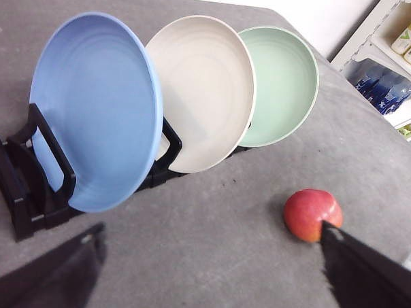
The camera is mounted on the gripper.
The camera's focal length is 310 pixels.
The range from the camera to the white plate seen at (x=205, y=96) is 42.7 centimetres.
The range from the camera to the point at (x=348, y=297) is 9.9 centimetres.
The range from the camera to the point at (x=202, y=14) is 82.7 centimetres.
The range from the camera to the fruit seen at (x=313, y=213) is 43.2 centimetres.
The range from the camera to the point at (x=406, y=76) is 139.6 centimetres.
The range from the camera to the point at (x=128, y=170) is 31.2 centimetres.
